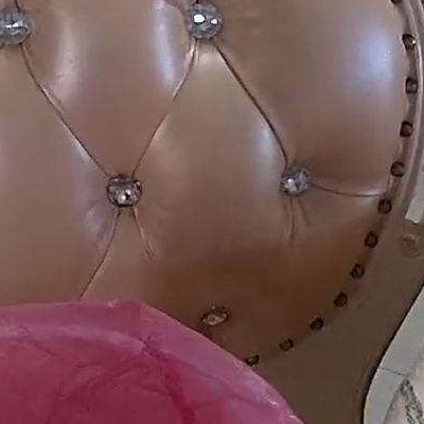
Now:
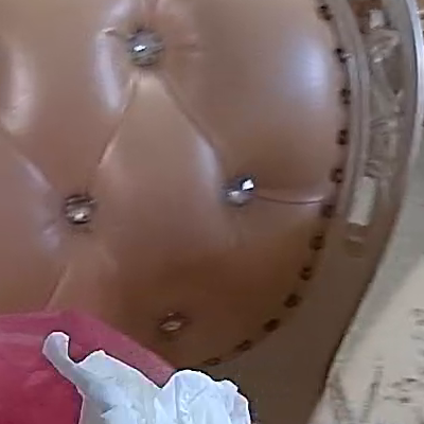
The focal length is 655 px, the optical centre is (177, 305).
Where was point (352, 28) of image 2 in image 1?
[421, 14]
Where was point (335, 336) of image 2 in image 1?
[383, 338]
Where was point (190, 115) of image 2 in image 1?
[250, 95]
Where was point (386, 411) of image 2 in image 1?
out of view
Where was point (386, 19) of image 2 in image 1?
out of view
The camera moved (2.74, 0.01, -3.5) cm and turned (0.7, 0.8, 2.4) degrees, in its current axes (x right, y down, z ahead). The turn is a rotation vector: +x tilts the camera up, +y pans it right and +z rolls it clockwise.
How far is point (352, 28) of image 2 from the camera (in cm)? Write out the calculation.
In image 1: (421, 14)
Lens distortion: too large to triangulate
Estimated depth ≈ 45.0 cm
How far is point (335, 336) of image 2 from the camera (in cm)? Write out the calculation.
In image 1: (383, 338)
Lens distortion: too large to triangulate
Estimated depth ≈ 57.3 cm
